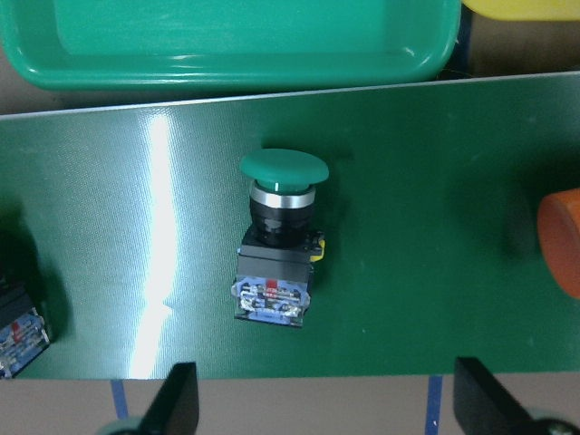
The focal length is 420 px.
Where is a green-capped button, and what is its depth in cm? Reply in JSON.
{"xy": [283, 171], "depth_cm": 17.5}
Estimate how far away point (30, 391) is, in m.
0.338
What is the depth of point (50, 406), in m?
0.341
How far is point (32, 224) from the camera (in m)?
0.217
